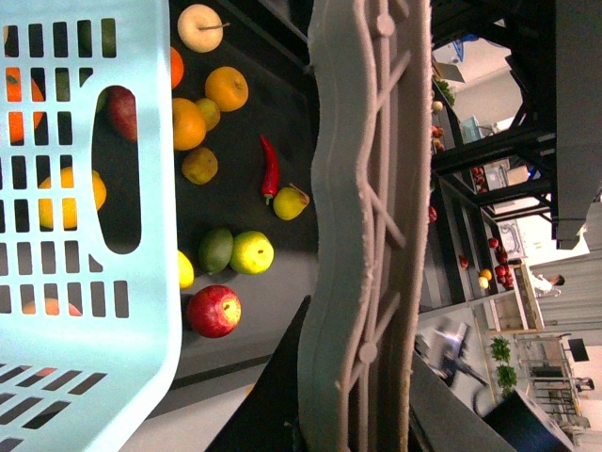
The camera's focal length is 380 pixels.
- Who is nearer to the camera, the red chilli at (270, 169) or the spot at (325, 238)?
- the spot at (325, 238)
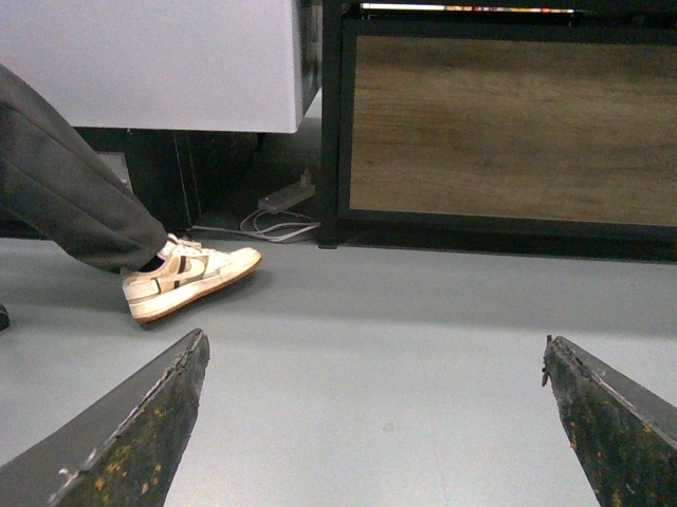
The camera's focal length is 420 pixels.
- Who is nearer to the camera, the white shoe at (191, 277) or the spot at (606, 420)?
- the spot at (606, 420)
